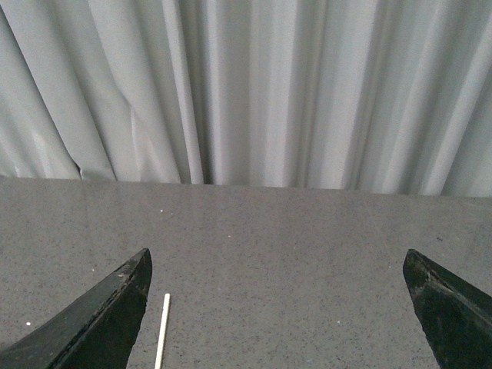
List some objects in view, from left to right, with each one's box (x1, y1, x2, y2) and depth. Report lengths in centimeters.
grey curtain: [0, 0, 492, 196]; 62.2 cm
white stick: [155, 294, 170, 369]; 37.4 cm

